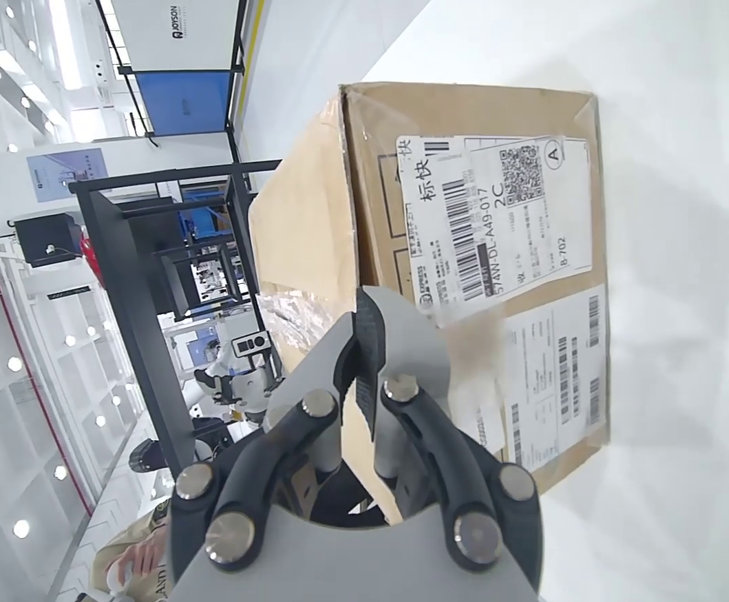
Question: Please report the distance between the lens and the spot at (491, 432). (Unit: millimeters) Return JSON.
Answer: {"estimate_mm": 174}

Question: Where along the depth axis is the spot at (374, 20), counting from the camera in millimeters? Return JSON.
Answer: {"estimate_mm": 1358}

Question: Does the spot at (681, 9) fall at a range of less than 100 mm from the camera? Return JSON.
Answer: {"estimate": false}

